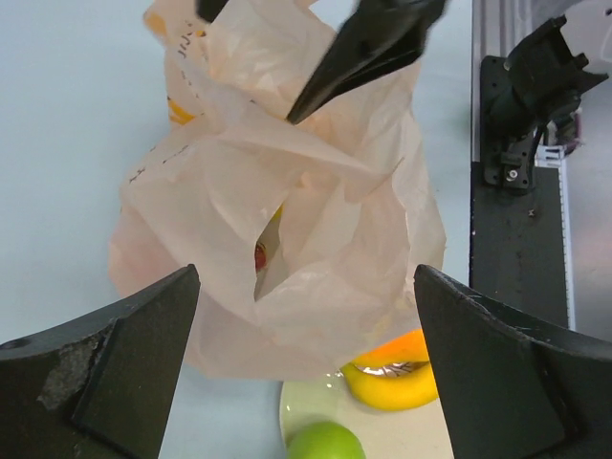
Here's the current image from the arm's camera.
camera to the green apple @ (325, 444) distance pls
33.8 cm
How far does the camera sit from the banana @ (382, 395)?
37.7 cm
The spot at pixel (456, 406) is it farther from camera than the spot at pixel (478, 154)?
no
